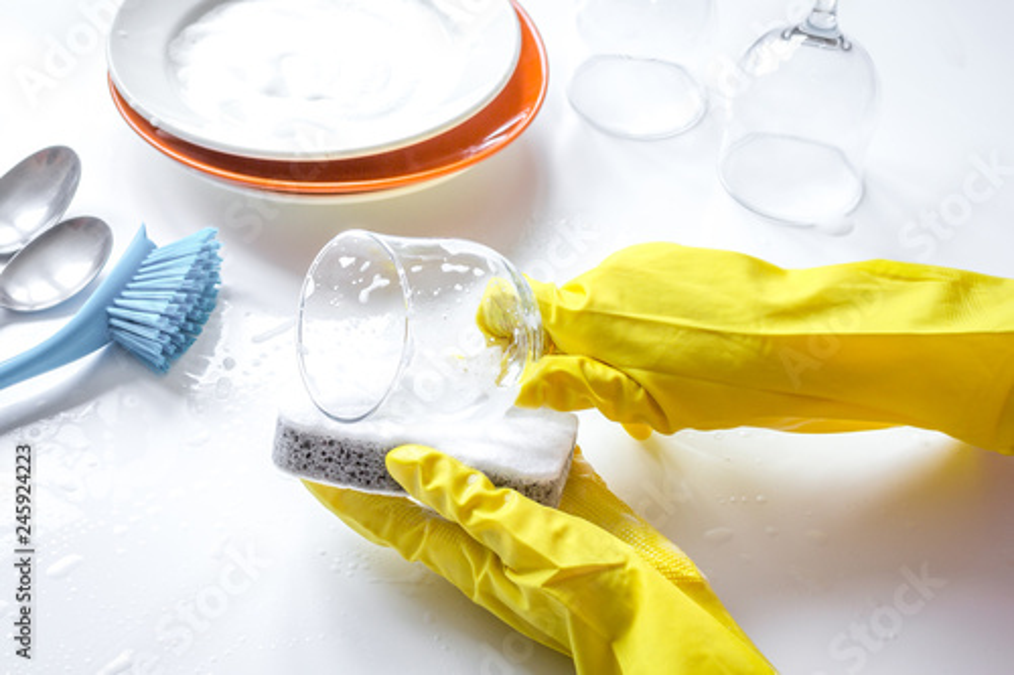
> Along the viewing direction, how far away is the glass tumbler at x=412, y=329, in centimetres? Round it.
58 cm
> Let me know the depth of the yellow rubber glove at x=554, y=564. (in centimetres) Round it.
57 cm
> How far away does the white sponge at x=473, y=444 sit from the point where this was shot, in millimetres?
608 mm
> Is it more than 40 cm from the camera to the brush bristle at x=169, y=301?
yes
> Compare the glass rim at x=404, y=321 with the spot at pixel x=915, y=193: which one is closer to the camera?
the glass rim at x=404, y=321
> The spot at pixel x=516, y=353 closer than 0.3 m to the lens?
no
